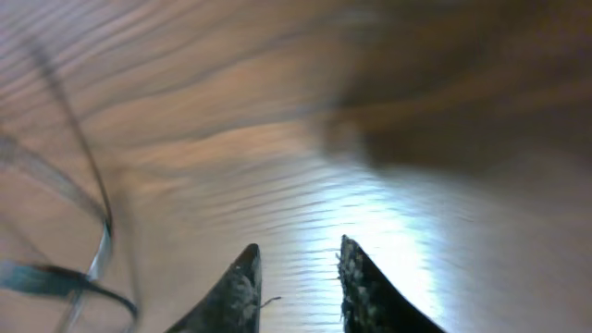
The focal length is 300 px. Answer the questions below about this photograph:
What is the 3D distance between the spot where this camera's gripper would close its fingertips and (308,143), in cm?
5.8

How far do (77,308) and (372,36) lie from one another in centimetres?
29.4

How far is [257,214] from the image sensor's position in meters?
0.151

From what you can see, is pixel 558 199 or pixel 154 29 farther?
pixel 154 29

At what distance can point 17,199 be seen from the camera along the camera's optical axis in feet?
0.750

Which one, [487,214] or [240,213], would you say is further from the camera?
[240,213]

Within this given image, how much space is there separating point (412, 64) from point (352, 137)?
3.5 centimetres

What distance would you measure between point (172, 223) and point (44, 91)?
11.5 centimetres

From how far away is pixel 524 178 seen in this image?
0.106 m

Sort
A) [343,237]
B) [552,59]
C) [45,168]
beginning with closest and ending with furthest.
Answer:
1. [552,59]
2. [343,237]
3. [45,168]

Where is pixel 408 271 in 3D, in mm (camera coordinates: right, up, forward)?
(50, -47, 131)

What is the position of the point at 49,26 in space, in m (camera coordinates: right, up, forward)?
(-0.137, 0.078, 0.167)

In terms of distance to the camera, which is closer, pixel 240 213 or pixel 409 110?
pixel 409 110

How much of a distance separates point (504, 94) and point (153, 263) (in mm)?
204

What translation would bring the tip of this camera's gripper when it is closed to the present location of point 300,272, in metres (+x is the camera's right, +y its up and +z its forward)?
(0.004, -0.019, 0.057)

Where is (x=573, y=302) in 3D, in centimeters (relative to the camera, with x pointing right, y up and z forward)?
(10.4, -5.1, 11.1)

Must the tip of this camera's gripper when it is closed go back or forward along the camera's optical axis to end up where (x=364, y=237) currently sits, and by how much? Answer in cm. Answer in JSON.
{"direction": "forward", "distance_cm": 3.9}

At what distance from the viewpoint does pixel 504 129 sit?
104 millimetres

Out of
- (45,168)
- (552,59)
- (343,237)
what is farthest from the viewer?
(45,168)

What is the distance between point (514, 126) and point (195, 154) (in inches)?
5.39

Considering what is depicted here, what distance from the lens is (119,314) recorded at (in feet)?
0.726

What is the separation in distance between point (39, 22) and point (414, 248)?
0.760 ft

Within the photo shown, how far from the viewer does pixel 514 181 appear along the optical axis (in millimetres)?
107

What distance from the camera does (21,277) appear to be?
260mm

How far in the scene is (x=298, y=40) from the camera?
0.120 metres

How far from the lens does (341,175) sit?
0.130 metres

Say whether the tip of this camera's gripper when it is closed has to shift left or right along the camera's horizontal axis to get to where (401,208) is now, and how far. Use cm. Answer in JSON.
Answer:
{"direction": "right", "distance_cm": 4.5}
